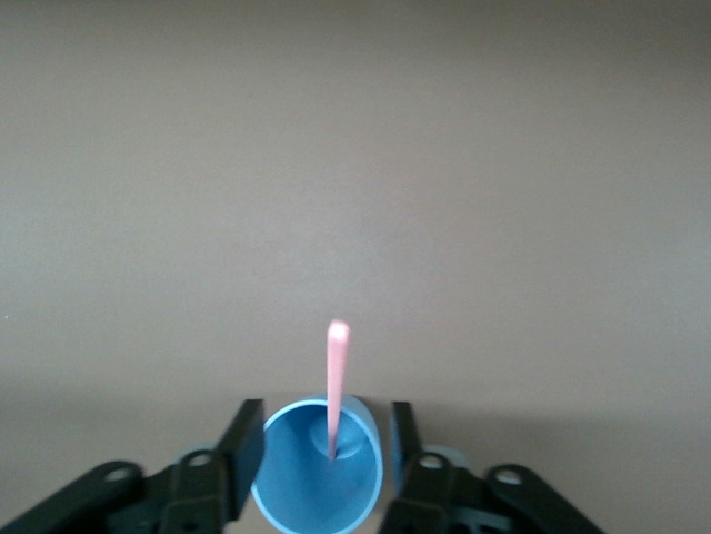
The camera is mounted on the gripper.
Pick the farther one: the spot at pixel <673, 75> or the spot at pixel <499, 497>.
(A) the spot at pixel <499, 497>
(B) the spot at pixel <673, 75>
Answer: B
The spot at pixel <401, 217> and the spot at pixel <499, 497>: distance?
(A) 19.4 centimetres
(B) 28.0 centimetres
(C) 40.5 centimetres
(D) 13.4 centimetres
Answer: B
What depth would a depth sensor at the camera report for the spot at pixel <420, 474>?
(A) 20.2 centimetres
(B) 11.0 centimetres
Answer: B
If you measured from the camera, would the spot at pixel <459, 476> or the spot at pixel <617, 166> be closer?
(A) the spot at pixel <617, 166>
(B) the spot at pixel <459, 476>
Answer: B
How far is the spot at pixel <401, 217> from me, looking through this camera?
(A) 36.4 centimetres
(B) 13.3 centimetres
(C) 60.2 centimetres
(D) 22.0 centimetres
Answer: A
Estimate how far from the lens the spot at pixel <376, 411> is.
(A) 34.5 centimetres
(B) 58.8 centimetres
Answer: A
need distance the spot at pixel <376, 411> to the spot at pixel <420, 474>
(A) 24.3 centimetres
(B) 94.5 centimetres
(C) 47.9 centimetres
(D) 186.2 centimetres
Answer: A
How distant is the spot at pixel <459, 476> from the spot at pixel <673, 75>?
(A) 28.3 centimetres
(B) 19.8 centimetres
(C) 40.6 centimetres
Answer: C
